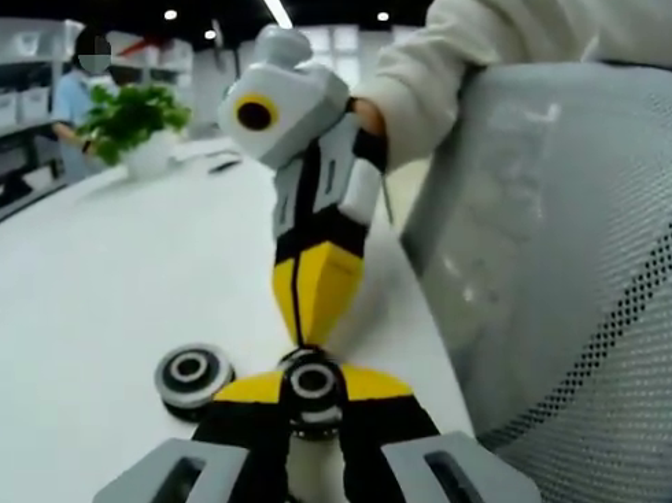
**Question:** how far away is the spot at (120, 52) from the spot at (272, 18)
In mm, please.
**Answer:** 2687

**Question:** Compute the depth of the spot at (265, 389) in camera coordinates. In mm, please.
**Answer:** 89

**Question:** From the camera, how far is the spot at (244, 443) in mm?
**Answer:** 58

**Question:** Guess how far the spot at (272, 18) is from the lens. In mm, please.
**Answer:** 3730

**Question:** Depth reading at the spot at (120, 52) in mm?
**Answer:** 2241

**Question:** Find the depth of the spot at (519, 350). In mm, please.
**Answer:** 146

